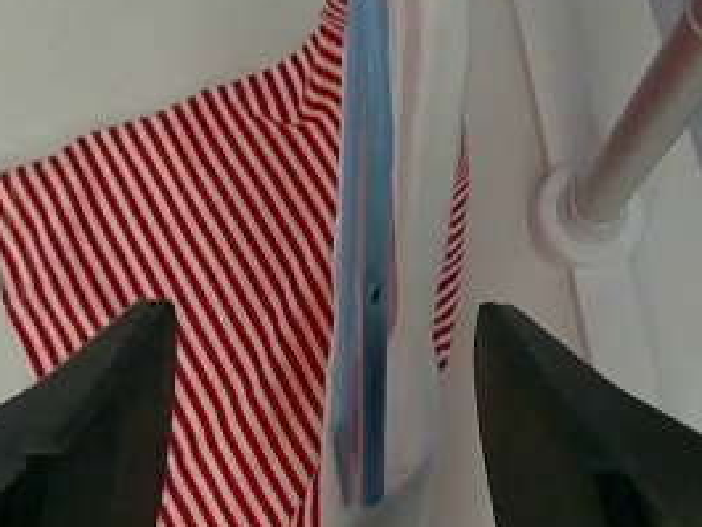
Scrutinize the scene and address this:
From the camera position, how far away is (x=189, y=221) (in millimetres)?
562

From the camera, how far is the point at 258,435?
530mm

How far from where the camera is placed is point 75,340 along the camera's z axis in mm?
549

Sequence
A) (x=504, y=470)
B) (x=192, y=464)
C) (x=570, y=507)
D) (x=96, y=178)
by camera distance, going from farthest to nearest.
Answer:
(x=96, y=178), (x=192, y=464), (x=504, y=470), (x=570, y=507)

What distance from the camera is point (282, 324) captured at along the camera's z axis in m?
0.543

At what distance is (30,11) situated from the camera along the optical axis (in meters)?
0.597

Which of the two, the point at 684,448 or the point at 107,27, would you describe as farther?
the point at 107,27

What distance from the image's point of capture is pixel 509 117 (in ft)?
1.890

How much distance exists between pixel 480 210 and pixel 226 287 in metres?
0.143

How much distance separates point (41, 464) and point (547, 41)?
51.9 cm

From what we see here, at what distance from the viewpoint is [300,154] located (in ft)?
1.865

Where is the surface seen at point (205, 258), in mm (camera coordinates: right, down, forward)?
(-78, -4, 557)

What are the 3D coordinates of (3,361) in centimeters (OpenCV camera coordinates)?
(-18.3, 5.1, 54.9)

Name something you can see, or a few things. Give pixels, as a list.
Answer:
- white-trimmed strap [417,72]

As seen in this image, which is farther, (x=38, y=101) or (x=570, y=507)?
(x=38, y=101)

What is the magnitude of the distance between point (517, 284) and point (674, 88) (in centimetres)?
22.0

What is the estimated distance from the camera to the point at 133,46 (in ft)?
1.935
